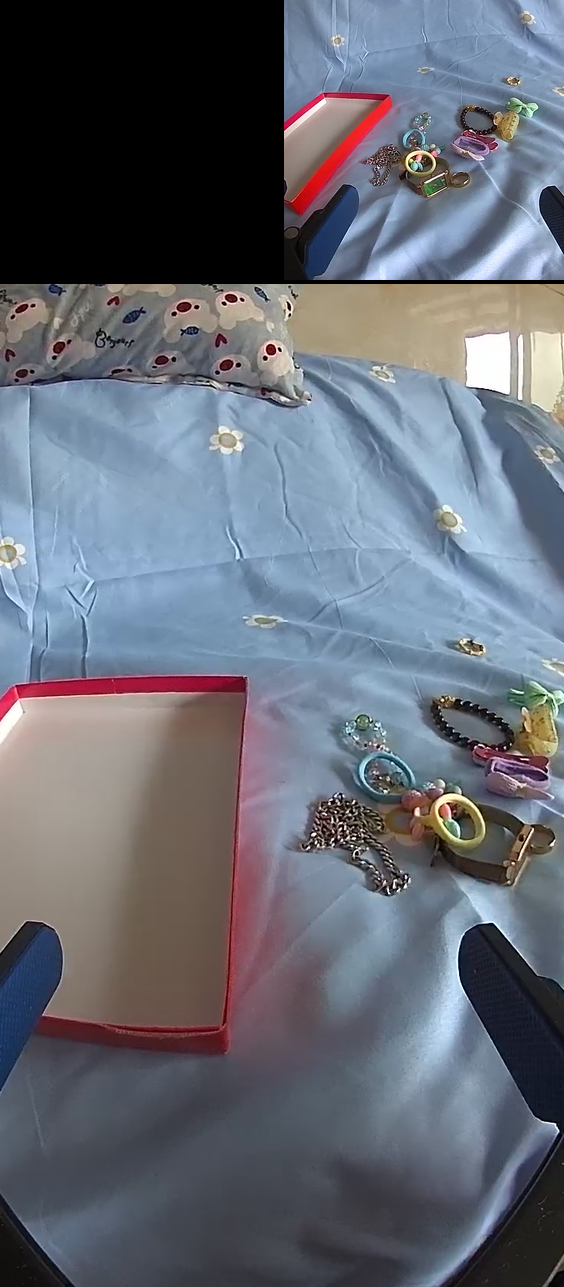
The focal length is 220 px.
Q: Between the surface at x=490, y=100 and the surface at x=380, y=66, what's the distance?
[1] 22.6 cm
[2] 36.9 cm
A: [2]
Q: Between the surface at x=446, y=247 and the jewelry seen at x=425, y=148, what's the distance?
[1] 8.4 cm
[2] 15.5 cm
A: [2]
Q: Between the surface at x=531, y=129 and the surface at x=339, y=127, what's the distance?
[1] 75.2 cm
[2] 23.9 cm
[3] 51.3 cm
[4] 35.0 cm
A: [4]
Q: Between the surface at x=495, y=126 and the surface at x=428, y=248, what's the distance?
[1] 33.3 cm
[2] 13.3 cm
[3] 21.1 cm
[4] 8.4 cm
A: [3]
Q: Which is closer to where the photo was taken from, the surface at x=380, y=66 or the jewelry seen at x=425, y=148?
[1] the jewelry seen at x=425, y=148
[2] the surface at x=380, y=66
A: [1]
Q: Estimate the camera's range to the surface at x=490, y=100.
[1] 14.9 cm
[2] 23.5 cm
[3] 58.2 cm
[4] 37.0 cm
A: [4]
Q: What distance separates the surface at x=495, y=126 from the camera?
[1] 31.9 cm
[2] 17.2 cm
[3] 59.3 cm
[4] 110.1 cm
A: [1]
